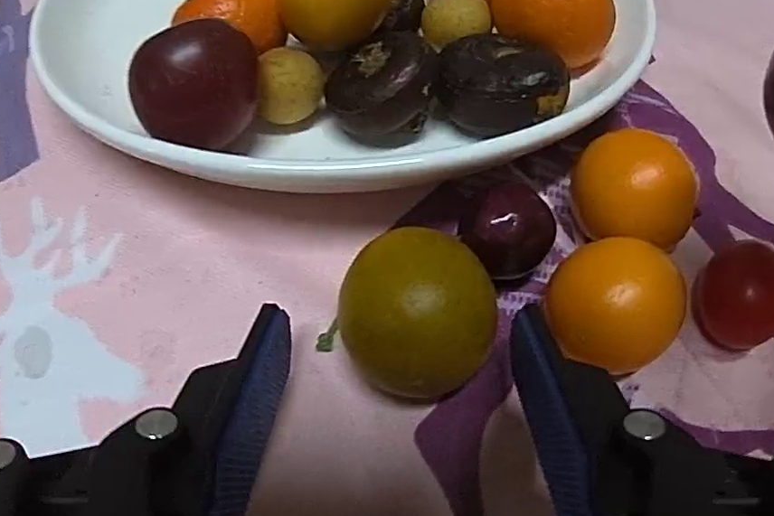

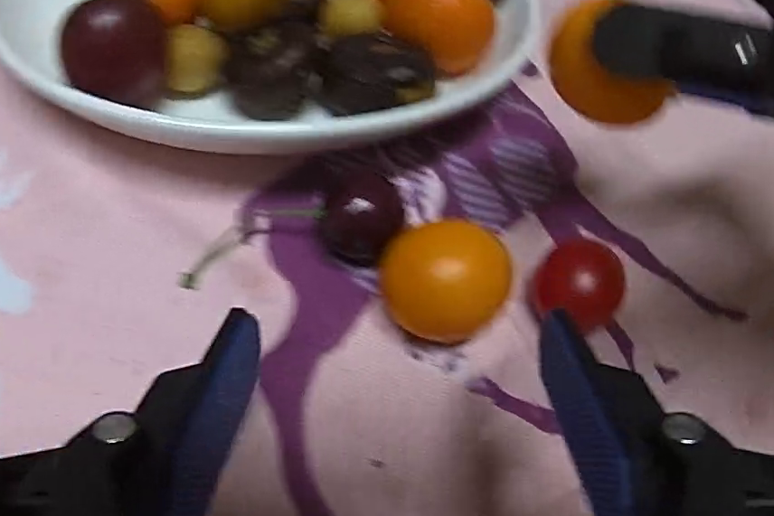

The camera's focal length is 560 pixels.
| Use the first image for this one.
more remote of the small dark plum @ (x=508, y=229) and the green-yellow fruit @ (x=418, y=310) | The small dark plum |
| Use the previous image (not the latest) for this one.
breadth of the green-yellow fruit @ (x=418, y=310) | 3.6 centimeters |
